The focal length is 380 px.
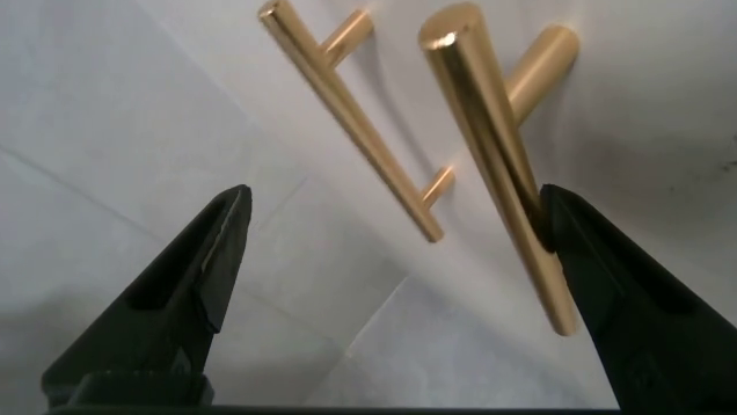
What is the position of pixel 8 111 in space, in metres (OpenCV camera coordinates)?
(-0.373, -0.099, 0.388)

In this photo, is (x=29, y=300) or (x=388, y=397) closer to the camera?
(x=29, y=300)

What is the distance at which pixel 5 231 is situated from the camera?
0.439 m

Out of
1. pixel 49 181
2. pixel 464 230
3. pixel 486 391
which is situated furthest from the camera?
pixel 486 391

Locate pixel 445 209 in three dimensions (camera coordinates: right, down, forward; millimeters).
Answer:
(56, 1, 273)

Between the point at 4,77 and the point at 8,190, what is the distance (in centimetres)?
12.9

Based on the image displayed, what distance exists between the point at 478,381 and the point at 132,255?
0.598 m

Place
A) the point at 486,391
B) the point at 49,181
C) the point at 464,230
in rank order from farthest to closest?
1. the point at 486,391
2. the point at 49,181
3. the point at 464,230

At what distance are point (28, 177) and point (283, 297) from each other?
401mm

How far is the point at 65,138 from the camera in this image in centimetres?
42.1

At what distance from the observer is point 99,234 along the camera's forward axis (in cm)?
48.7

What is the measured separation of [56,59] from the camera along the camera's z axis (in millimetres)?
387

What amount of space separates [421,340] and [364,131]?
0.685 m

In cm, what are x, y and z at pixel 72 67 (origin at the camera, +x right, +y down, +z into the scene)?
(-31.3, -14.8, 39.6)

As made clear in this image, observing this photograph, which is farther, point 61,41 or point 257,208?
point 257,208

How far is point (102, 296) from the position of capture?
0.522 metres

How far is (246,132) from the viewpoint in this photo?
509 mm

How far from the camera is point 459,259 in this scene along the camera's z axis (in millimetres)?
358

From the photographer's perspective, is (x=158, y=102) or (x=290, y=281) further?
(x=290, y=281)

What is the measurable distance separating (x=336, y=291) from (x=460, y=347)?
10.30 inches

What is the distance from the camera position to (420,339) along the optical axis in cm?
77.7

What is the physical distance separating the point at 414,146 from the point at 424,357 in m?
0.632

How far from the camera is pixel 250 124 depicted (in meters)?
0.506
